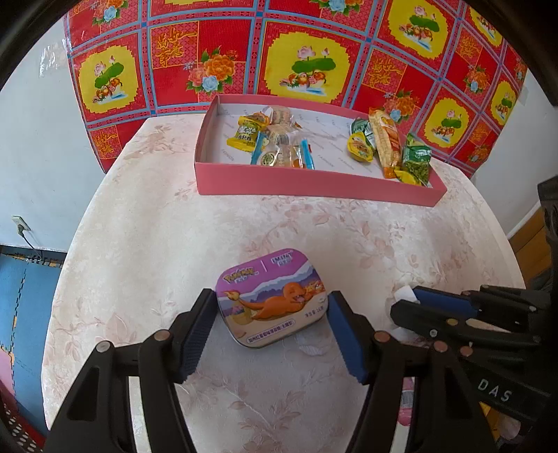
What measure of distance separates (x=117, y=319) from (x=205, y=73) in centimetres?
29.4

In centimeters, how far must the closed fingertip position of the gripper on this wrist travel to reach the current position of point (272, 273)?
1.6

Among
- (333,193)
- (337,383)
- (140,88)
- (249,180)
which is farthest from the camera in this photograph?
(140,88)

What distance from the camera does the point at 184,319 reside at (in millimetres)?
91

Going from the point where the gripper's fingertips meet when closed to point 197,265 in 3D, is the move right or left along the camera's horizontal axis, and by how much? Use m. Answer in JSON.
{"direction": "left", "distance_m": 0.049}

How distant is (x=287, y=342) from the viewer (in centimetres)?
12.0

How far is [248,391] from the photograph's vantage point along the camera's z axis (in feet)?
0.33

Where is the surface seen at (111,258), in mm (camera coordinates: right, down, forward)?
(-120, 16, 128)

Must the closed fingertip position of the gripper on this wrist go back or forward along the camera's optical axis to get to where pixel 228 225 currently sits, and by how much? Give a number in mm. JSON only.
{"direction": "forward", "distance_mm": 30}

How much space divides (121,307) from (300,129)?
277mm

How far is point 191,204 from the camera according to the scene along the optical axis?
16.7 cm

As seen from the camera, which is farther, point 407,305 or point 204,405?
point 407,305

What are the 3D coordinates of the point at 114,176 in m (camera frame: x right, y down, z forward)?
(-0.161, -0.063, 0.170)

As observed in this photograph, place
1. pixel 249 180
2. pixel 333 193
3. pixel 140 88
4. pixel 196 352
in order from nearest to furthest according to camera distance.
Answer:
pixel 196 352 < pixel 249 180 < pixel 333 193 < pixel 140 88

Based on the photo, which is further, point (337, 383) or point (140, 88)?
point (140, 88)

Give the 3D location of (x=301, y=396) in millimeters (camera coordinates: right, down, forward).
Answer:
(19, 95, 101)

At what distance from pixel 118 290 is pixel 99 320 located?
0.090 feet

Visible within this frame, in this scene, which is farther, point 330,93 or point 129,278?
point 330,93

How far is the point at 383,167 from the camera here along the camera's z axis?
22.5 centimetres

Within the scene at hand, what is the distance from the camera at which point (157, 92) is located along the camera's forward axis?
0.22 metres

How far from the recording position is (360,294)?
14.3 centimetres

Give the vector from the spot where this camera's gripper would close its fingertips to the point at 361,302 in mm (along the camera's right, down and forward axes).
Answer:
(66, 12, 9)

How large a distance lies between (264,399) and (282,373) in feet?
0.07

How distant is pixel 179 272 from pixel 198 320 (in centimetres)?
5.3

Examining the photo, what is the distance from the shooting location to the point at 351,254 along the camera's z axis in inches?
6.33

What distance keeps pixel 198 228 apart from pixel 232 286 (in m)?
0.06

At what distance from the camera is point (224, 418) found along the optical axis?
0.289 feet
